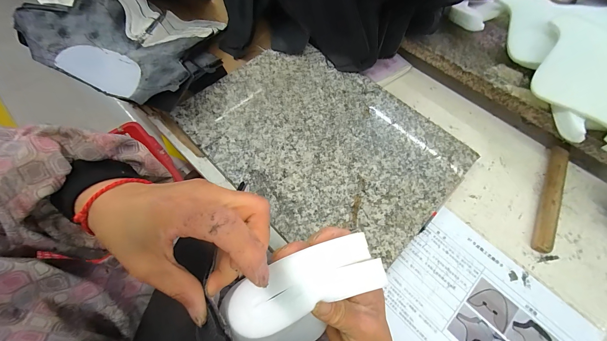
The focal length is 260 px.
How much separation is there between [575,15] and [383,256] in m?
0.465

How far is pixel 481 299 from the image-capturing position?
0.329 meters

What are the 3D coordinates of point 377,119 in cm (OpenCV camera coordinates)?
(12.0, -8.3, 42.2)

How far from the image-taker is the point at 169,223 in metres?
0.142

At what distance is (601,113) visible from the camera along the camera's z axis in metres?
0.352

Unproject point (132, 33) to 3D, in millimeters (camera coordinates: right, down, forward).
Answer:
(-304, -244, 463)

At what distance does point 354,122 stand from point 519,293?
12.45 inches

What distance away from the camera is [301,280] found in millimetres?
186

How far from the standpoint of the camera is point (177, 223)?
140 millimetres

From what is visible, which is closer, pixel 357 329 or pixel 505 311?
pixel 357 329

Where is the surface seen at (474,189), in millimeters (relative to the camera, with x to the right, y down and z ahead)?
(259, 28, 394)

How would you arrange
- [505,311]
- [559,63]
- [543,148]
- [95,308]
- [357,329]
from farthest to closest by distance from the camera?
[543,148], [559,63], [505,311], [95,308], [357,329]

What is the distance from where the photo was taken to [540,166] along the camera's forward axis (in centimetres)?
41.1

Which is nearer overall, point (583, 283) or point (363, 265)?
point (363, 265)

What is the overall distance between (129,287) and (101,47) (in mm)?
406

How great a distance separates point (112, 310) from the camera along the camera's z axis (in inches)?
9.22

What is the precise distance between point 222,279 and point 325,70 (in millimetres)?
395

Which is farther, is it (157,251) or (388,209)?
(388,209)

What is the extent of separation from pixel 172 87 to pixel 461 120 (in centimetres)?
46.4

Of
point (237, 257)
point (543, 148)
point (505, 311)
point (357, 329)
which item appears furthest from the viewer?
point (543, 148)

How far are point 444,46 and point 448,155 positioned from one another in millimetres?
204

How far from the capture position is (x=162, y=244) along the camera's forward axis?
0.153m

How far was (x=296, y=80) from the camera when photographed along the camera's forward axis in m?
0.456
